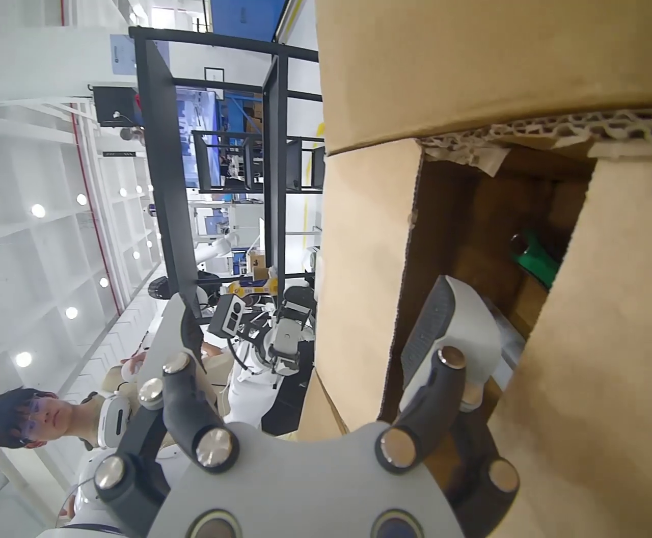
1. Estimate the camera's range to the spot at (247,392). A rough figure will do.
0.52 m
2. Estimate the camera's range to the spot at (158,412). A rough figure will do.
0.08 m
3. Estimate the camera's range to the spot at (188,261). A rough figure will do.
0.87 m
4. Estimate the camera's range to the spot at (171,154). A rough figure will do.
0.72 m
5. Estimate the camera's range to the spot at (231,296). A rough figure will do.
0.40 m
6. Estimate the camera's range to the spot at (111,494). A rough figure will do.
0.06 m
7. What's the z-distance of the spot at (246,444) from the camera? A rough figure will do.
0.06 m
